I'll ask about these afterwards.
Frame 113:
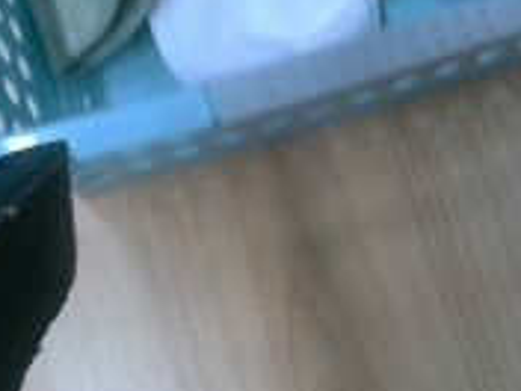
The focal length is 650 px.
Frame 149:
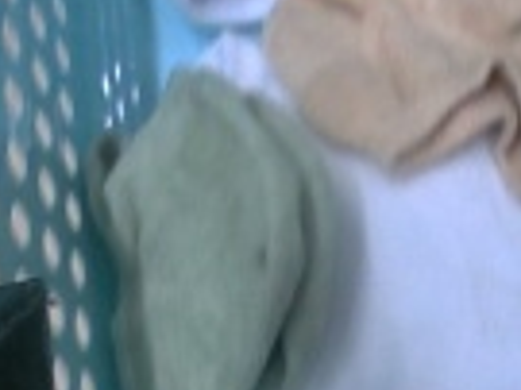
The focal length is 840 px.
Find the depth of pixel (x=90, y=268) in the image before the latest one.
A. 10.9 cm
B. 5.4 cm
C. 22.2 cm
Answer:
C
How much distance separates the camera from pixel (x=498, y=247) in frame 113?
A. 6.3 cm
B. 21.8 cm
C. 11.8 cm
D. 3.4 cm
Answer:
B
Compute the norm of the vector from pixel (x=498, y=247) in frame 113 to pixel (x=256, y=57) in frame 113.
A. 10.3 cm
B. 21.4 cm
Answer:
A
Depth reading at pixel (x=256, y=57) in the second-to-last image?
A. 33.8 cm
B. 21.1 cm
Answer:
B
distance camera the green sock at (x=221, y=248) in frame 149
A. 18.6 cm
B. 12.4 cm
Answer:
A
